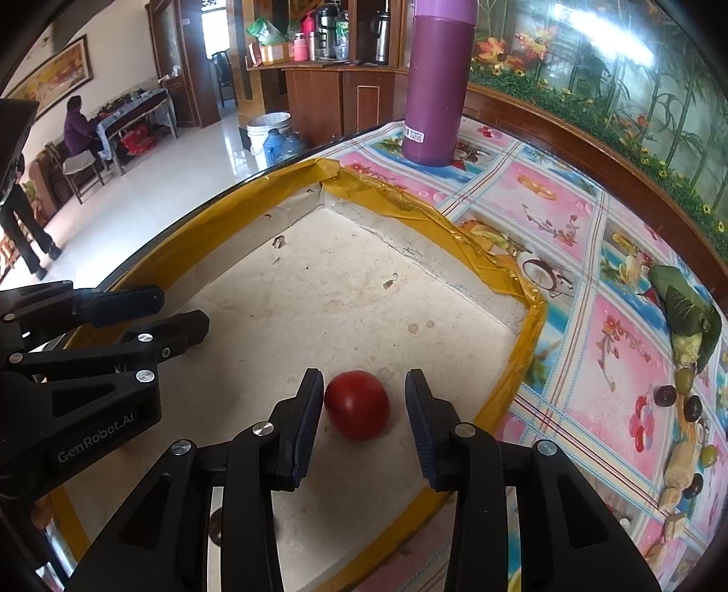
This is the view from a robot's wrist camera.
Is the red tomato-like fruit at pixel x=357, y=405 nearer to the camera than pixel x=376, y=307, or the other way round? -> the red tomato-like fruit at pixel x=357, y=405
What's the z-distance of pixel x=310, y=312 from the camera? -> 16.6 cm
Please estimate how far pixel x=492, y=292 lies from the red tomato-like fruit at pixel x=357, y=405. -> 10.1 cm
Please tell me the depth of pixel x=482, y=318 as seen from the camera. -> 16.2 cm
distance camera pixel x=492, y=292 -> 15.3 cm
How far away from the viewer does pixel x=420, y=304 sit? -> 16.8 cm
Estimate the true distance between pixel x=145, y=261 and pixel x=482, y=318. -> 20.9 cm
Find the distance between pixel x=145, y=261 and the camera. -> 12.9 cm
